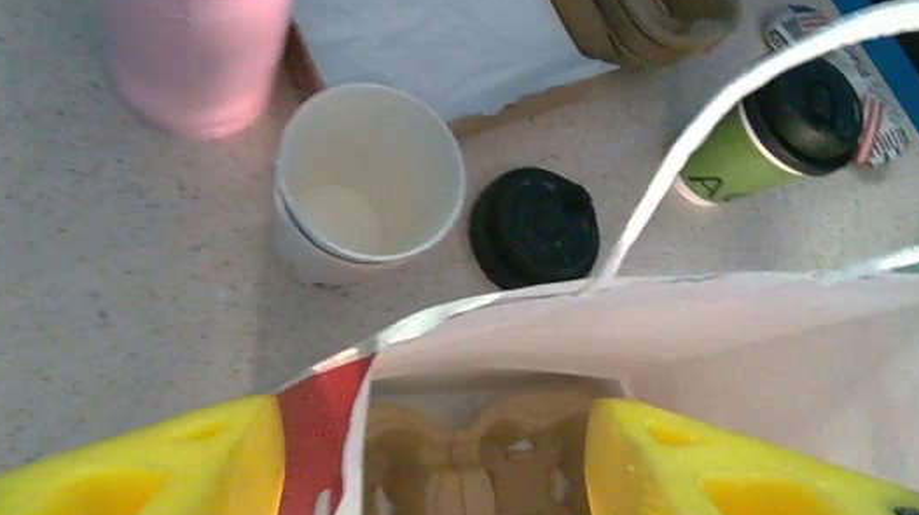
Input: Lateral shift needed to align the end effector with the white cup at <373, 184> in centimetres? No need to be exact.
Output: left: 4 centimeters
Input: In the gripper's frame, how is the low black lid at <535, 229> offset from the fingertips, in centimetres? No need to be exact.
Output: right: 6 centimeters, down: 15 centimeters, forward: 31 centimeters
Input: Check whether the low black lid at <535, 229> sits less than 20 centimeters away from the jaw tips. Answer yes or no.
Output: no
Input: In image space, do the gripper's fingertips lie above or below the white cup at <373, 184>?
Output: below
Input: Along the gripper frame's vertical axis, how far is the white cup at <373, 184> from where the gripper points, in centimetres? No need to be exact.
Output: down: 11 centimeters
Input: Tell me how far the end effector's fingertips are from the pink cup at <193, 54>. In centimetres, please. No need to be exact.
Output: 28 centimeters
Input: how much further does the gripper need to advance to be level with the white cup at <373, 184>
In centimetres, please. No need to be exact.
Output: 29 centimeters
